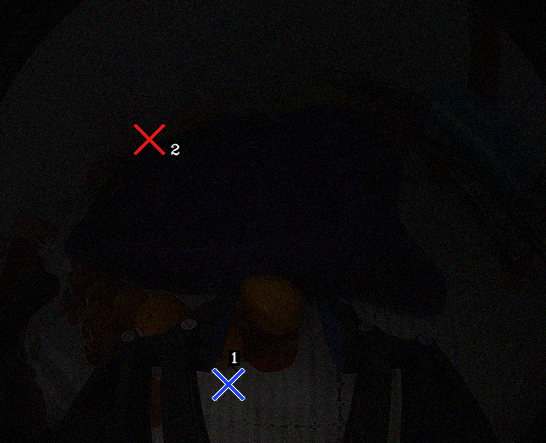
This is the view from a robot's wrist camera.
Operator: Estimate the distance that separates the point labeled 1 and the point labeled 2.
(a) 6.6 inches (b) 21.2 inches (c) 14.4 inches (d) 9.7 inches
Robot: c
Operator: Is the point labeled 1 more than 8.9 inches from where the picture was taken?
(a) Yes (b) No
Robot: b
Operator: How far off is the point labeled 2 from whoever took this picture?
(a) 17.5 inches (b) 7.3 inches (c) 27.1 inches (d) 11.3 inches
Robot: d
